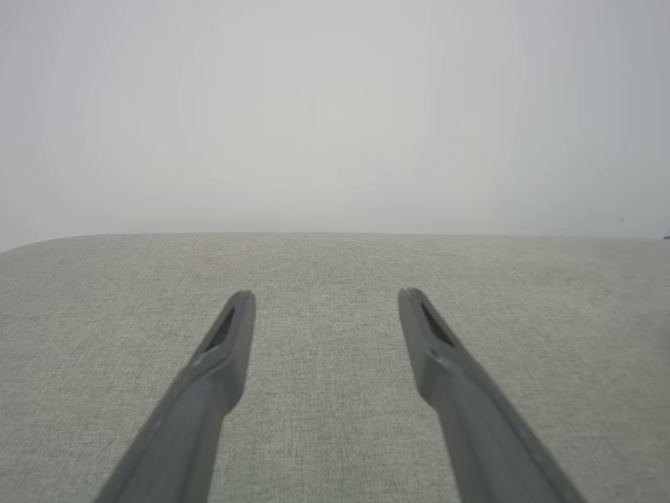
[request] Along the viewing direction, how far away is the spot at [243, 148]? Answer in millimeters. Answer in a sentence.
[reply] The range from the camera to the spot at [243, 148] is 519 millimeters.
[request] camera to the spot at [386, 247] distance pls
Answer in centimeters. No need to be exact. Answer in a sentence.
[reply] The estimated depth of the spot at [386, 247] from the camera is 38 centimeters.
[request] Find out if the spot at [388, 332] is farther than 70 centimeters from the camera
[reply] No.
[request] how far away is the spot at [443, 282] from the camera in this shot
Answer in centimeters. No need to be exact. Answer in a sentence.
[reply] The spot at [443, 282] lies at roughly 32 centimeters from the camera.
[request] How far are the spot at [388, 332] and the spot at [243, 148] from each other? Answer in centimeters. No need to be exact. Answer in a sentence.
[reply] The distance from the spot at [388, 332] to the spot at [243, 148] is 37 centimeters.
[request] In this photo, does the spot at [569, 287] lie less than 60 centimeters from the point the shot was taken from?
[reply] Yes.
